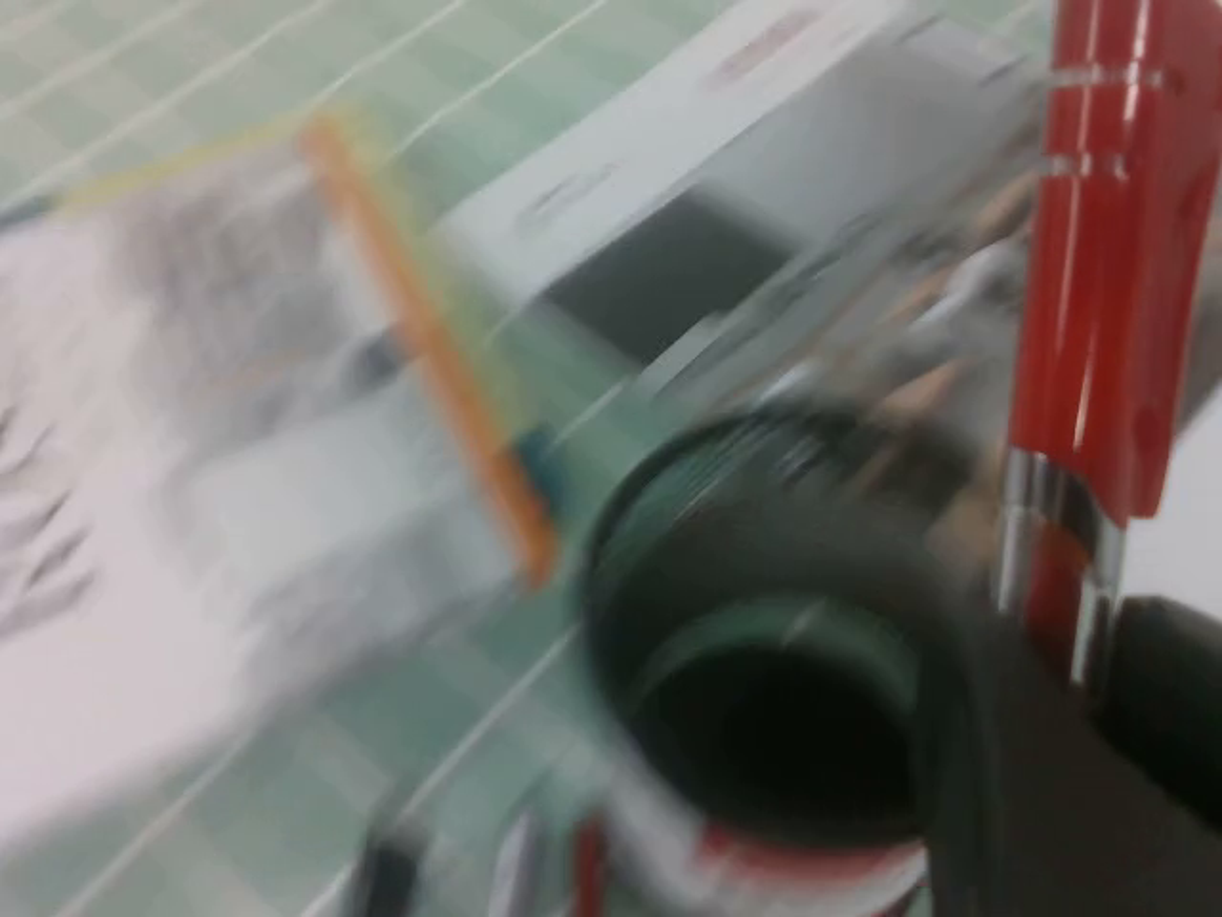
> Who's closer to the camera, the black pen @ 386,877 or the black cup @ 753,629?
Comparing the black pen @ 386,877 and the black cup @ 753,629, the smaller distance from the camera belongs to the black cup.
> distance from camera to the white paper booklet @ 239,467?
The camera's distance to the white paper booklet @ 239,467 comes out to 31.4 centimeters.
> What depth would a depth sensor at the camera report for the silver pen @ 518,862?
From the lens, the silver pen @ 518,862 is about 29.4 centimeters away.
